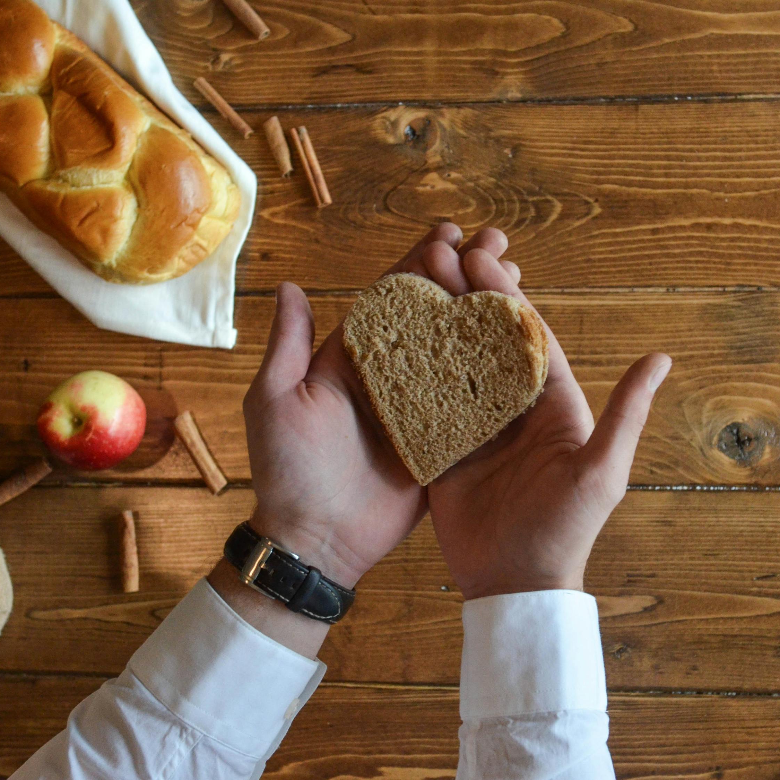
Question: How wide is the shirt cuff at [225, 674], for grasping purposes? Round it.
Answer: about 0.08 m

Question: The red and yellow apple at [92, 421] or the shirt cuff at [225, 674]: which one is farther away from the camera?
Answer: the red and yellow apple

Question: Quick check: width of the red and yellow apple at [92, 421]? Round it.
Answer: about 0.07 m

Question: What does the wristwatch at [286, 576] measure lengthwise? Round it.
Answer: about 0.07 m

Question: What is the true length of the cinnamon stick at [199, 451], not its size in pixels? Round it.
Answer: about 0.06 m

